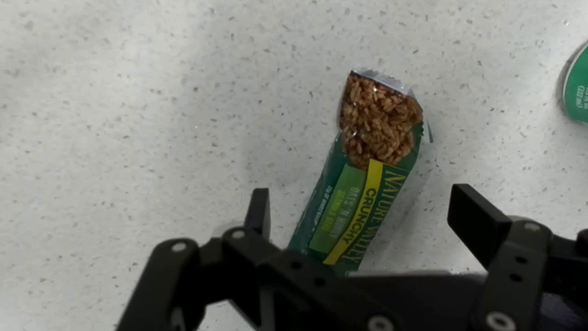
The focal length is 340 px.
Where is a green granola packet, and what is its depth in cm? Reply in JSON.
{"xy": [370, 162], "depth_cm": 16.9}
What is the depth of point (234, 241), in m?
0.11
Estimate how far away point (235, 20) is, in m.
0.16
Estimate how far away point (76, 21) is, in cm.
14.7
